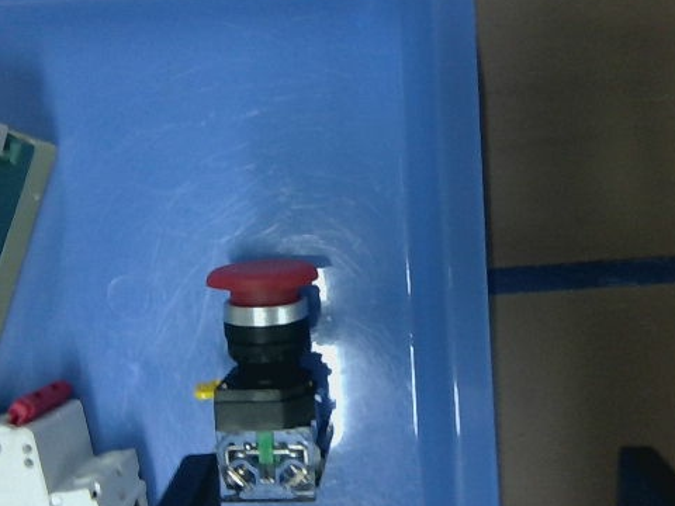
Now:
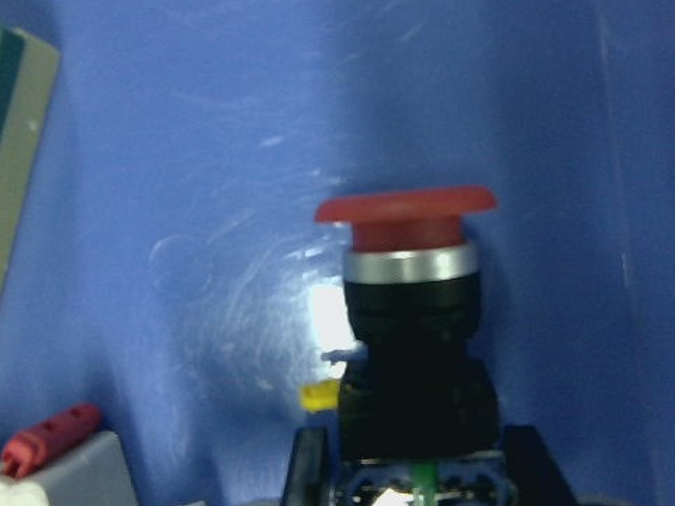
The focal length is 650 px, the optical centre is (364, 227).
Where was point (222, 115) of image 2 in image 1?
[160, 199]
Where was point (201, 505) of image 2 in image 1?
[133, 450]
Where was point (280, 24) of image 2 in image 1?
[202, 142]
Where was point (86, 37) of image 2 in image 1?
[73, 140]
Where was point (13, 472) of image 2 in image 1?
[15, 421]
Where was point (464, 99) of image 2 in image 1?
[318, 200]
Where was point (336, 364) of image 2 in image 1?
[224, 365]
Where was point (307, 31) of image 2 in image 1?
[219, 148]
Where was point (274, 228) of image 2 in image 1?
[190, 275]
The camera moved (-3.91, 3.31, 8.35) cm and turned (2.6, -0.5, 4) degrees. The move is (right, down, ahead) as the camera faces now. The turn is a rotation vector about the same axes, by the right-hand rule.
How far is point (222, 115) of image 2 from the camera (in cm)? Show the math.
Match in image 1: (160, 199)
Lens distortion: small
With the camera's turn undone = (160, 199) rotated by (-2.6, 0.5, -4) degrees = (166, 243)
Parallax in y = 243 − 115 = 128 px
Pixels from centre = 243 − 227 = 16 px
Depth = (focal length × move down − pixels from centre × move ahead) ÷ parallax = (650 × 3.31 − 16 × 8.35) ÷ 128 = (2151.5 − 133.6) ÷ 128 = 2017.9 ÷ 128 = 15.8 cm
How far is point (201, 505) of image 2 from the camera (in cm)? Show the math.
Match in image 1: (133, 450)
Lens distortion: small
With the camera's turn undone = (133, 450) rotated by (-2.6, 0.5, -4) degrees = (153, 498)
Parallax in x = 153 − 201 = -48 px
Pixels from centre = 153 − 364 = -211 px
Depth = (focal length × move right − pixels from centre × move ahead) ÷ parallax = (650 × (-3.91) − (-211) × 8.35) ÷ (-48) = (-2541.5 − (-1761.85)) ÷ (-48) = -779.65 ÷ (-48) = 16.2 cm
